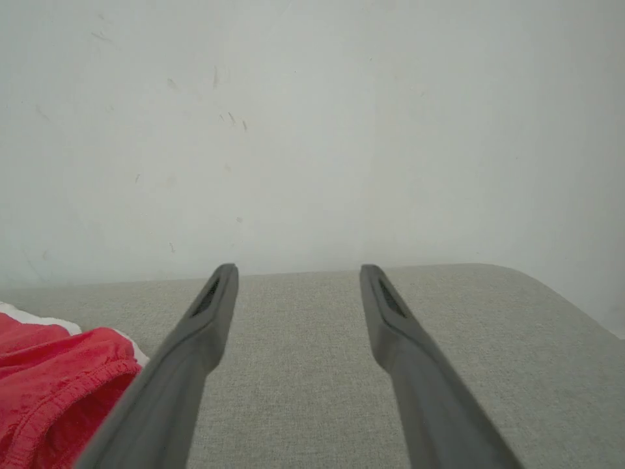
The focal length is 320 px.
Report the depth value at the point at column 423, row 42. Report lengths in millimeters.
450 millimeters.
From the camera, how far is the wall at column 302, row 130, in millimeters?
Approximately 487 millimeters.
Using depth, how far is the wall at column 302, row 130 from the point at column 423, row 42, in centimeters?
About 20.9 centimeters, straight-line.
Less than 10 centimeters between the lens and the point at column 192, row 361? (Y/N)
Y.
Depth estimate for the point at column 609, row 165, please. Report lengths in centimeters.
About 54.9 centimeters from the camera.
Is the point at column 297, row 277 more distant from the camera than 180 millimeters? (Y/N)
Y.
